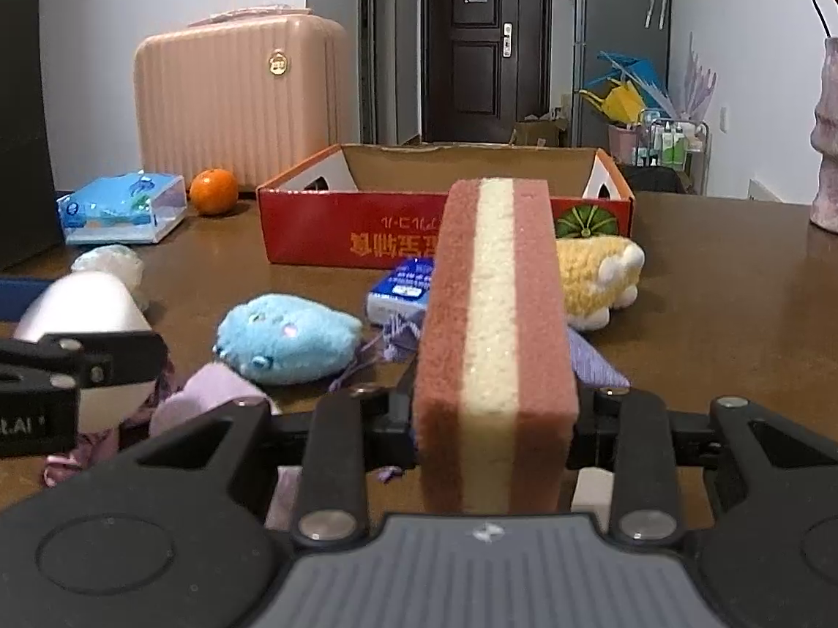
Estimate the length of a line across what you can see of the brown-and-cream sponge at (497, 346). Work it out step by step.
Actual size ≈ 2.8 cm
Edge pixels: (419, 346), (569, 346)
Apparent size = 569 - 419 = 150 px
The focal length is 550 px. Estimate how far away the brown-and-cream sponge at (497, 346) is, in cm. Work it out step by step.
Depth = focal length * actual size / apparent size = 550 * 2.8 / 150 = 10.3 cm
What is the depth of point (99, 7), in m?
2.767
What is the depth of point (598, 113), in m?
3.084
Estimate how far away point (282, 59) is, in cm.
61.4
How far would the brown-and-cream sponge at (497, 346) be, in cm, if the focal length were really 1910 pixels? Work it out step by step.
Depth = focal length * actual size / apparent size = 1910 * 2.8 / 150 = 35.7 cm
